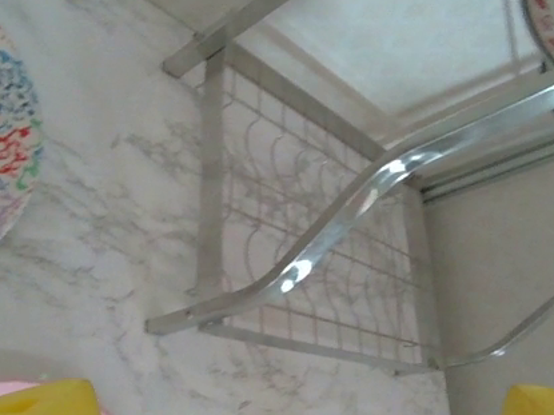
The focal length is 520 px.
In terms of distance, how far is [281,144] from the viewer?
61.4cm

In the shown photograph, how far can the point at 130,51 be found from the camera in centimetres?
50.9

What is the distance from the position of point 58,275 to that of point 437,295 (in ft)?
2.156

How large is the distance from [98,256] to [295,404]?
249 millimetres

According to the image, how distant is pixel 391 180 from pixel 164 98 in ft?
0.950

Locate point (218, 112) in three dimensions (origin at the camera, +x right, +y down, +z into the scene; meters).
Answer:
(-0.052, -0.084, 0.479)

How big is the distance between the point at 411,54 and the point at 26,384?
0.529 meters

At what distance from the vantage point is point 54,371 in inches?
14.00

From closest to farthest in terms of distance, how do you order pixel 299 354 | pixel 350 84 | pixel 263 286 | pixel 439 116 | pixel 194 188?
pixel 263 286 → pixel 194 188 → pixel 299 354 → pixel 350 84 → pixel 439 116

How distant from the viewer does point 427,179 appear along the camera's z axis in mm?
929

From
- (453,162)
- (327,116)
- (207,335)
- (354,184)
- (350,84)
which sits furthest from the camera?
(453,162)

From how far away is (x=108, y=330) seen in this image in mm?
396

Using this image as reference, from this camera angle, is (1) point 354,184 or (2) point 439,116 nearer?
(1) point 354,184

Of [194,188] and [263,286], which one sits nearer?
[263,286]

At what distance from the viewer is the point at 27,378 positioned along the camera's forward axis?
1.122ft

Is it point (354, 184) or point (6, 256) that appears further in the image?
point (6, 256)

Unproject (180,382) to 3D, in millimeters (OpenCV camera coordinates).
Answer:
(-80, 145, 427)

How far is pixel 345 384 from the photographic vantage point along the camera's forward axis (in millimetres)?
583

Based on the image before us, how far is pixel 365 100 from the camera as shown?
71.5cm

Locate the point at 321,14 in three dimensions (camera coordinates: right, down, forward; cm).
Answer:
(4.8, -20.6, 57.1)

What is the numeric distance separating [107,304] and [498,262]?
2.102ft

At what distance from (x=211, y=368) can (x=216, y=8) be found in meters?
0.365

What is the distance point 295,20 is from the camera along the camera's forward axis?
1.905ft
